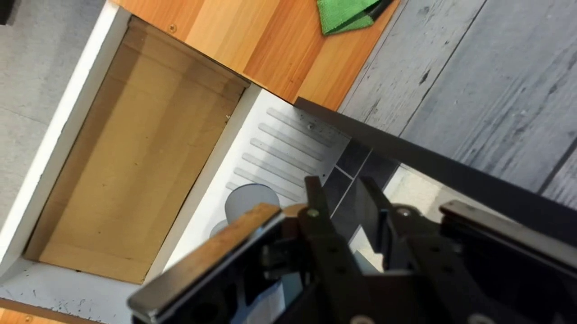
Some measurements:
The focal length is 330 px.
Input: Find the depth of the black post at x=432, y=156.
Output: 6.4 inches.
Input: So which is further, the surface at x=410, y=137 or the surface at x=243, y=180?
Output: The surface at x=243, y=180.
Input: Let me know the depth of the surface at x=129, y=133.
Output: 16.0 inches.
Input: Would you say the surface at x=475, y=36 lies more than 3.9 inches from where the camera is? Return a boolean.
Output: True
